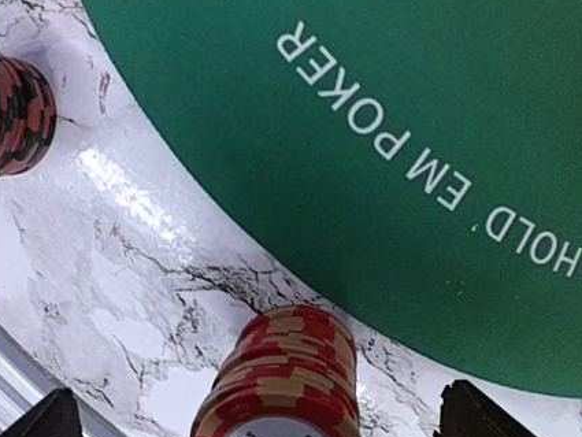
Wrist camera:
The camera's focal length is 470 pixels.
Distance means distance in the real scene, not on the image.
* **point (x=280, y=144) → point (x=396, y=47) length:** 4 cm
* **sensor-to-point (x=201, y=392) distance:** 15 cm
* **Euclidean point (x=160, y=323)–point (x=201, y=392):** 3 cm
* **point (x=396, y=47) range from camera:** 13 cm
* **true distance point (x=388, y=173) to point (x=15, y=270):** 13 cm
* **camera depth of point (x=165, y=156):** 14 cm
